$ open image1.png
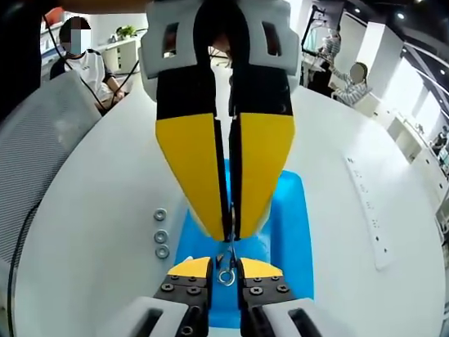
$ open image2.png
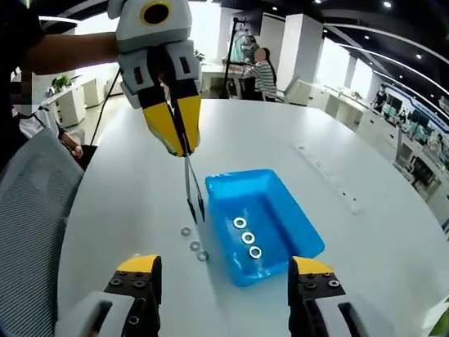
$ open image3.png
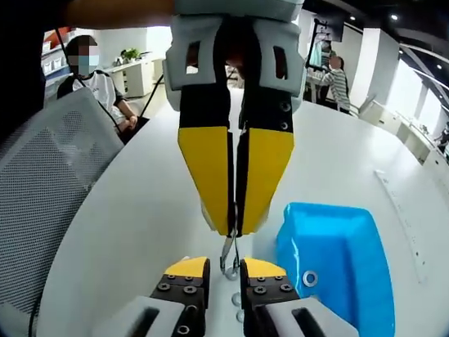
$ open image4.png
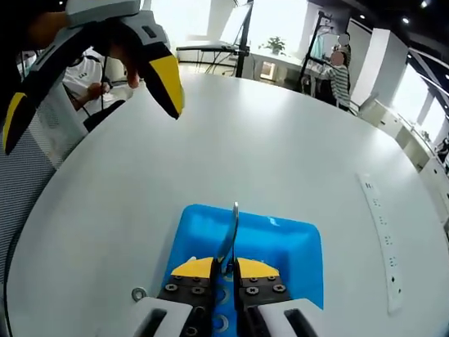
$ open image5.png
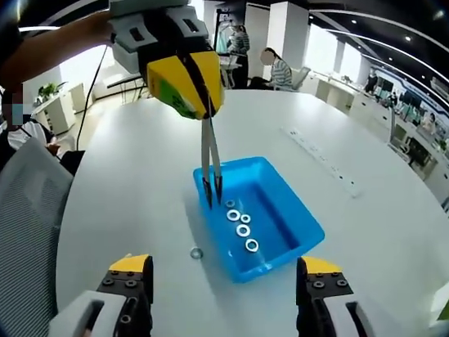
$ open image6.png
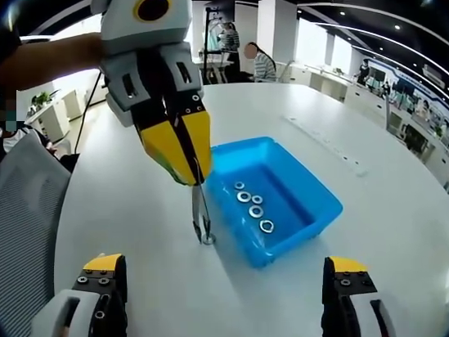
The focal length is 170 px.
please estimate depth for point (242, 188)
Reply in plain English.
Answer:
Around 25.0 cm.
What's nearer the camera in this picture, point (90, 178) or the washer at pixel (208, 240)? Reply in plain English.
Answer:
The washer at pixel (208, 240) sits closer.
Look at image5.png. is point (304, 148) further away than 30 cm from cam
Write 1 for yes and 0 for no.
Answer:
1
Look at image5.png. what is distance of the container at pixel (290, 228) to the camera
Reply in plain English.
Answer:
About 22.6 cm.
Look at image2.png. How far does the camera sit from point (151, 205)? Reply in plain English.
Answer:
About 27.1 cm.
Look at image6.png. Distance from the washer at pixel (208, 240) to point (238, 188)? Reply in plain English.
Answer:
My estimate is 9.1 cm.
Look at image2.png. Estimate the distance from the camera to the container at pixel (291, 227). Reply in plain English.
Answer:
Close to 23.9 cm.
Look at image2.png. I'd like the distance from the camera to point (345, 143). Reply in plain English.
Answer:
Point (345, 143) sits about 59.9 cm away.
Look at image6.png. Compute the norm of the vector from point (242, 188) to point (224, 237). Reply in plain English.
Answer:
~8.1 cm
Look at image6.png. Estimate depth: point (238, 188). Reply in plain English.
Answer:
24.9 cm, roughly.
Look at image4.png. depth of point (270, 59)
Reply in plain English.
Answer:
The depth is 167.7 cm.
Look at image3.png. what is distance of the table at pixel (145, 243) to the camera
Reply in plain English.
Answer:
It's 16.5 cm away.
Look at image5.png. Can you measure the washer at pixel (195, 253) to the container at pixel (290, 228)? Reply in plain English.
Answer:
Straight line: 13.7 cm.
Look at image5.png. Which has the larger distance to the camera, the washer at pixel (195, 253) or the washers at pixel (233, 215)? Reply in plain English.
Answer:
Looks like the washers.
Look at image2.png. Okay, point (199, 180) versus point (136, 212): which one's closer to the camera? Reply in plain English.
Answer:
Point (136, 212) is in front.
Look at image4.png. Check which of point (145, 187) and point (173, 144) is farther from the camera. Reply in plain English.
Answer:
Point (173, 144) is further away.
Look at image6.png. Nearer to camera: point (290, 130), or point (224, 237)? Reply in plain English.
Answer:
Point (224, 237) is in front.
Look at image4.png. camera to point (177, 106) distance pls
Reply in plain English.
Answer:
Roughly 10.3 cm from the viewpoint.
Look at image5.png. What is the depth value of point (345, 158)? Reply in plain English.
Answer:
It's about 40.3 cm away.
